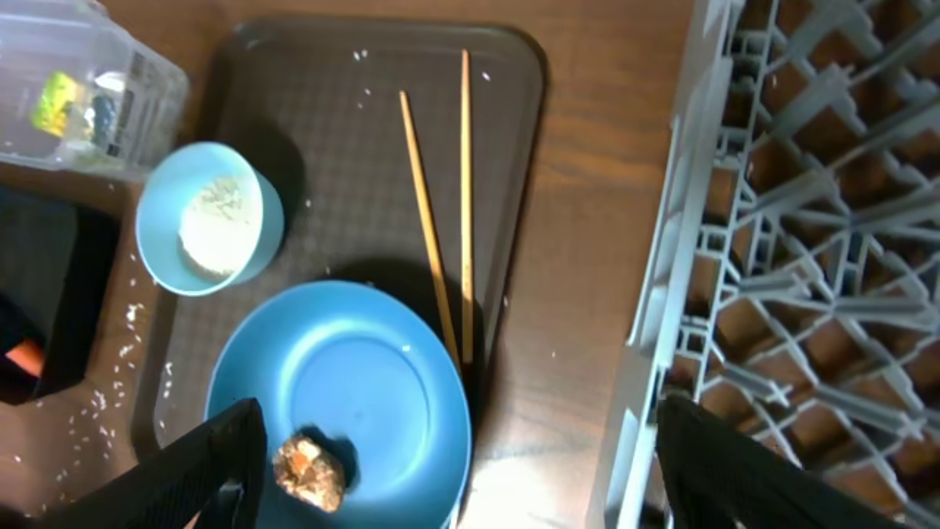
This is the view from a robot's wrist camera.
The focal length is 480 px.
If the photo were flipped vertically, which side would the black tray @ x=312, y=74 be on, left or right? Answer: left
If this photo were cropped to just its right half, would most of the black tray @ x=312, y=74 survive the crop? Answer: no
If the robot kept only the right half of the image, would the light-blue cup still be visible? Answer: no
